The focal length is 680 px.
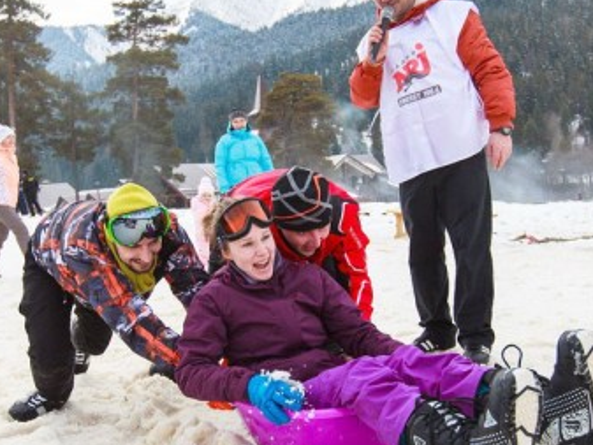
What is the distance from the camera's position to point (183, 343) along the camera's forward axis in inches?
97.1

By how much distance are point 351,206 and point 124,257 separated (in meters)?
1.00

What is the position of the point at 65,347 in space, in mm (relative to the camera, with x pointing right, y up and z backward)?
(-1070, -585, -3336)

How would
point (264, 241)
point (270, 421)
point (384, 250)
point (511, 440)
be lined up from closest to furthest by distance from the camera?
point (511, 440), point (270, 421), point (264, 241), point (384, 250)

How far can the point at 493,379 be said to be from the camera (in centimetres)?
186

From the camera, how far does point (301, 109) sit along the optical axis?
45016 mm

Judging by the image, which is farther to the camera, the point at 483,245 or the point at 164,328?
the point at 483,245

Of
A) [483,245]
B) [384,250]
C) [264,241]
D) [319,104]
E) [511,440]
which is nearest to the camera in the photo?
[511,440]

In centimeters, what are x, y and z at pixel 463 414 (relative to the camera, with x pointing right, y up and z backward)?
(50, -57, -197)

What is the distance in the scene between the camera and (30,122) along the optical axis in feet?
139

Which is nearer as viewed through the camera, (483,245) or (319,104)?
(483,245)

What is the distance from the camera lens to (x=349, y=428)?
2.09 m

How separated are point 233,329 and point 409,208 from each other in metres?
1.39

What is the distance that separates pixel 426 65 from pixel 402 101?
22 cm

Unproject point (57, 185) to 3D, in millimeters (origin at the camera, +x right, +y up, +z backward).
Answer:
(-26030, 4084, -78139)

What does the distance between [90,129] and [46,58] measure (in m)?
6.86

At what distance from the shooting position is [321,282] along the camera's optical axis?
2660 millimetres

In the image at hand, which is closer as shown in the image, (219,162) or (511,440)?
(511,440)

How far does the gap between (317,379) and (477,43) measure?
199 centimetres

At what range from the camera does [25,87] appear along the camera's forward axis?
40859mm

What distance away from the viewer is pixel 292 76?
149 feet

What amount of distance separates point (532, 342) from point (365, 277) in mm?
1390

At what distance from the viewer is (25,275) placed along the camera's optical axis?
3.42m
